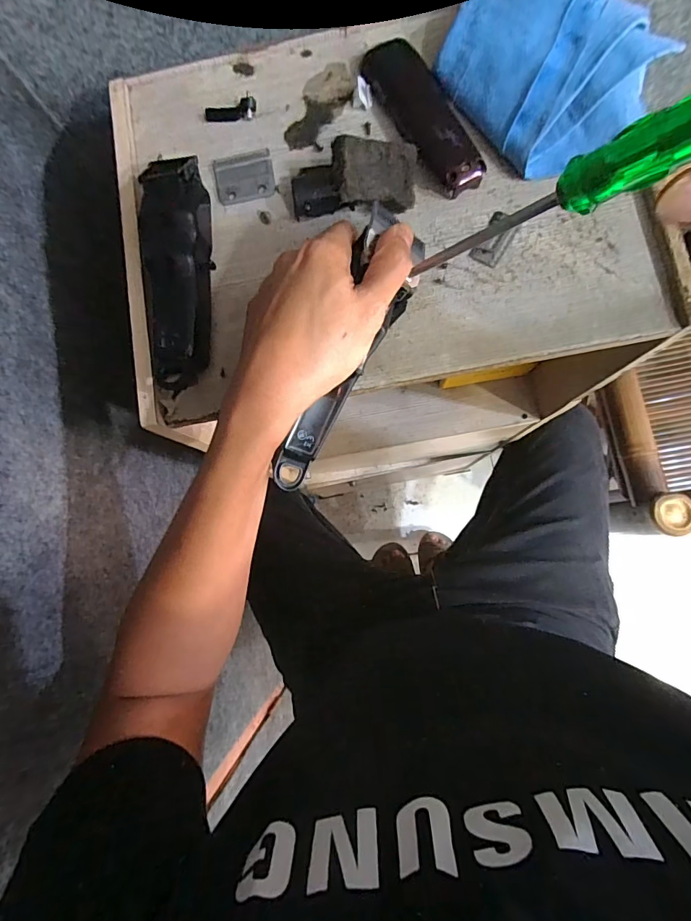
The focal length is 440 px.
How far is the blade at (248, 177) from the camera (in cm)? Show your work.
Edges: (215, 184), (273, 172)
True size ~ 4.8 cm
Apparent size = sqrt((273 - 215)**2 + (184 - 172)**2) = 59 px
Distance from the camera = focal length * true size / apparent size = 440 * 4.8 / 59 = 35.8 cm
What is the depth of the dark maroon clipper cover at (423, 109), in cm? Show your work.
Edges: (377, 44), (474, 188)
True size ~ 13.1 cm
Apparent size = sqrt((474 - 377)**2 + (188 - 44)**2) = 174 px
Distance from the camera = focal length * true size / apparent size = 440 * 13.1 / 174 = 33.1 cm
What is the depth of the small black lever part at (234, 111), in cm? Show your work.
Edges: (205, 121), (256, 104)
True size ~ 4.3 cm
Apparent size = sqrt((256 - 205)**2 + (121 - 104)**2) = 54 px
Distance from the camera = focal length * true size / apparent size = 440 * 4.3 / 54 = 35.0 cm
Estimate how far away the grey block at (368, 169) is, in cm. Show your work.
Edges: (331, 168), (416, 168)
True size ~ 6.1 cm
Apparent size = 416 - 331 = 85 px
Distance from the camera = focal length * true size / apparent size = 440 * 6.1 / 85 = 31.6 cm
